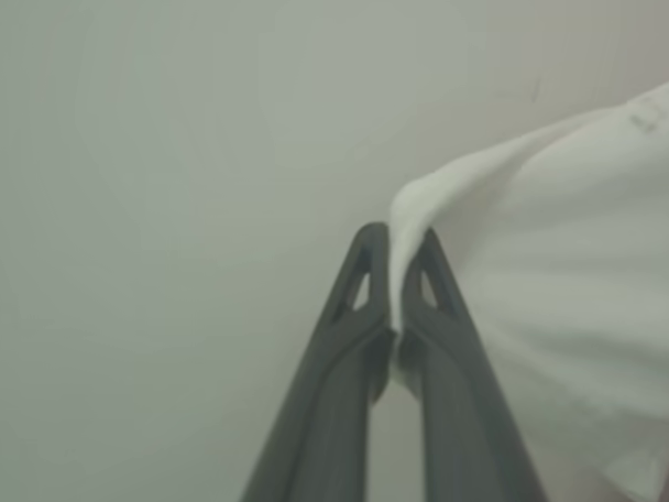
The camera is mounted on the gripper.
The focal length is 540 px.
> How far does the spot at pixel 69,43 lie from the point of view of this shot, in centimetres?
Estimated at 23.9 centimeters.
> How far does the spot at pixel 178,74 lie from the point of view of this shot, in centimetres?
Estimated at 23.9 centimeters.
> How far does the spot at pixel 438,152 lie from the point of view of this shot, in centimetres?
Estimated at 24.2 centimeters.
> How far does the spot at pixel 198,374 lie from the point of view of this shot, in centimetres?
Estimated at 29.1 centimeters.
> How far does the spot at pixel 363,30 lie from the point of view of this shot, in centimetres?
Estimated at 22.6 centimeters.
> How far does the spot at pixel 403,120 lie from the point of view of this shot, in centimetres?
Estimated at 23.8 centimeters.
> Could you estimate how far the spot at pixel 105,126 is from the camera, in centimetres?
Roughly 25.0 centimeters from the viewpoint.
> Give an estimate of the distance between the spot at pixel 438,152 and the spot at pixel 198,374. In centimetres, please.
Around 16.5 centimeters, point to point.
